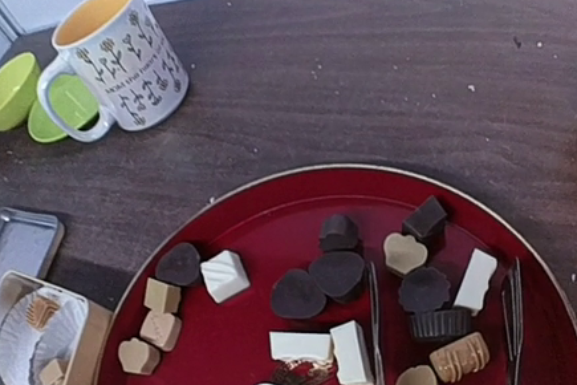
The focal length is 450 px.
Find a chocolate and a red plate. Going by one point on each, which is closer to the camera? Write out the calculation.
Chocolate: pixel (297, 296), depth ≈ 26.3 cm
Red plate: pixel (267, 222), depth ≈ 31.5 cm
Depths: 26.3 < 31.5
Answer: chocolate
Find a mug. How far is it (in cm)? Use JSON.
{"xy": [112, 43], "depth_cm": 30.6}
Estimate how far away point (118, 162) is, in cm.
38.4
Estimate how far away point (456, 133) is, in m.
0.329
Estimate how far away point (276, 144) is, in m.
0.355
